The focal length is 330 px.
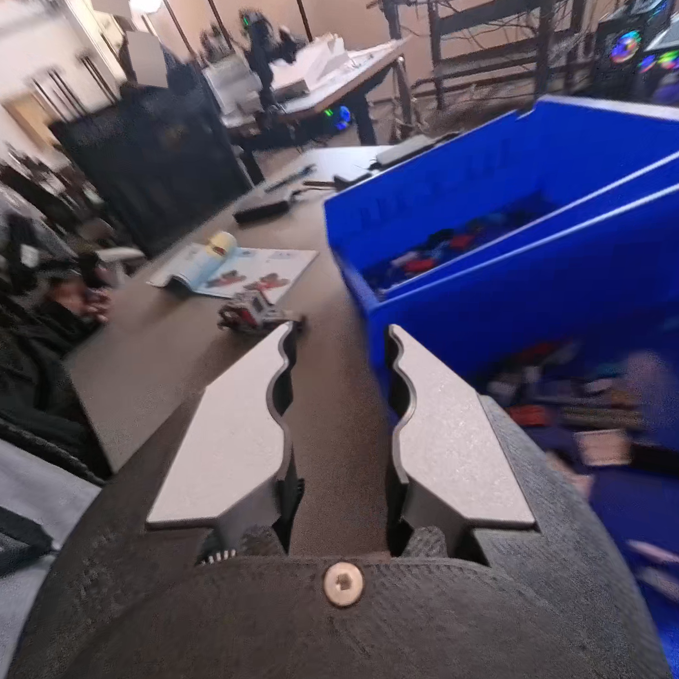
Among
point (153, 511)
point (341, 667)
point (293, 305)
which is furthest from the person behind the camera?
point (293, 305)

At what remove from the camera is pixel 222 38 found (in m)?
3.96

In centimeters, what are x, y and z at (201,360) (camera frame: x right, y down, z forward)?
(-18.3, 3.0, 43.9)

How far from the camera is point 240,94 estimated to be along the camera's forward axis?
1323mm

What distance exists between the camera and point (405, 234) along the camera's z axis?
0.44 m

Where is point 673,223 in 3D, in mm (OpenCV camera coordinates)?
(236, -81, 233)

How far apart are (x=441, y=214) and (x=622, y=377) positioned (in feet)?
0.93

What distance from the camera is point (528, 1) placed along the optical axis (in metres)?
2.20

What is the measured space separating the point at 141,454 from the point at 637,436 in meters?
0.29

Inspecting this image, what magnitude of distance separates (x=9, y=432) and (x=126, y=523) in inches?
13.17

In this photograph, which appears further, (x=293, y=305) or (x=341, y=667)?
(x=293, y=305)

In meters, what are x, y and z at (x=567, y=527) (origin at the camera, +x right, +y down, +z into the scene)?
(0.044, 0.036, 0.060)

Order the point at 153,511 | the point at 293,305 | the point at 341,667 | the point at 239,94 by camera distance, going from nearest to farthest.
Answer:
the point at 341,667
the point at 153,511
the point at 293,305
the point at 239,94

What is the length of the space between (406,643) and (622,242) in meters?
0.29

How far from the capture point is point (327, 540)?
0.24 meters

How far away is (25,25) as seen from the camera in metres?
4.97

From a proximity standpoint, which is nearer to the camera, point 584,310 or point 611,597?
point 611,597

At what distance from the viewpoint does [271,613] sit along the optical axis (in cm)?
4.5

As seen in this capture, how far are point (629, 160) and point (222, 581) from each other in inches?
17.33

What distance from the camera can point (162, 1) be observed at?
177.13 inches

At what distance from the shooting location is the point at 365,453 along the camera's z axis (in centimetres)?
27.4

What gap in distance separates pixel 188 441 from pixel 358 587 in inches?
1.98
